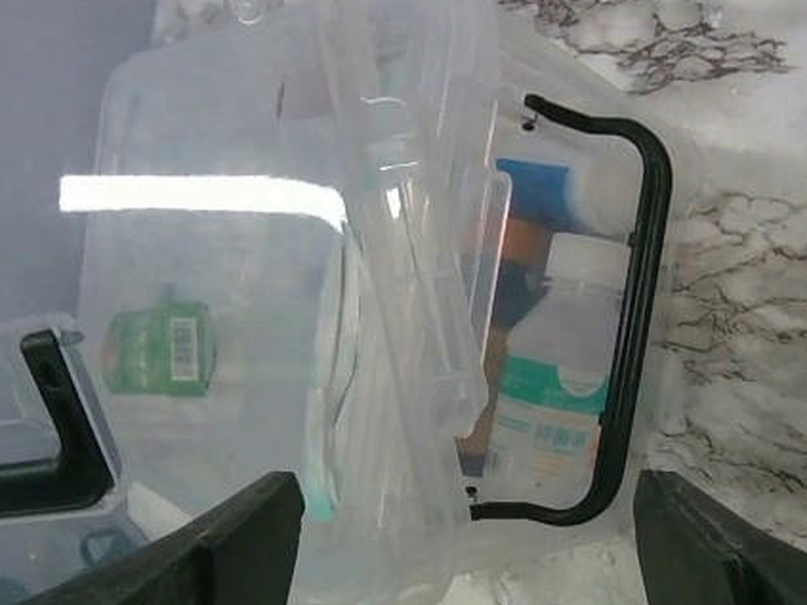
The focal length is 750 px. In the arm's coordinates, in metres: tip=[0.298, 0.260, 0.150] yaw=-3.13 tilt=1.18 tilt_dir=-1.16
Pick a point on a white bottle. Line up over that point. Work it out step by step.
White bottle: at (559, 350)
Where the gripper would land: (753, 486)
Offset right in the picture: about -0.045 m
Offset up in the picture: about 0.046 m
Picture right, in the arm's axes = (cos(yaw), sin(yaw)) = (cos(-3.13), sin(-3.13)) = (-1.000, -0.012)
Picture up, in the arm's axes = (-sin(yaw), cos(yaw)) = (0.012, -1.000)
Move = offset right * picture right + offset up * picture up = -0.045 * (-1.000, -0.012) + 0.046 * (0.012, -1.000) = (0.046, -0.045) m
New position = tip + move = (0.298, 0.260) + (0.046, -0.045) = (0.344, 0.215) m
Distance to move = sqrt(0.046^2 + (-0.045)^2) = 0.064 m
Lined up before moving (within 0.02 m)? 0.064 >= 0.02, so no
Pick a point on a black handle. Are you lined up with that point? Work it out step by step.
Black handle: at (647, 235)
Where the gripper would land: (753, 486)
Offset right in the picture: about 0.009 m (measured parallel to the ground, though from here the point appears left of the landing spot)
Offset up in the picture: about 0.064 m
Picture right, in the arm's axes = (cos(yaw), sin(yaw)) = (cos(-3.13), sin(-3.13)) = (-1.000, -0.012)
Picture up, in the arm's axes = (-sin(yaw), cos(yaw)) = (0.012, -1.000)
Move = offset right * picture right + offset up * picture up = 0.009 * (-1.000, -0.012) + 0.064 * (0.012, -1.000) = (-0.008, -0.064) m
New position = tip + move = (0.298, 0.260) + (-0.008, -0.064) = (0.290, 0.196) m
Distance to move = sqrt((-0.008)^2 + (-0.064)^2) = 0.064 m
Lined up (within 0.02 m)? 0.064 >= 0.02, so no
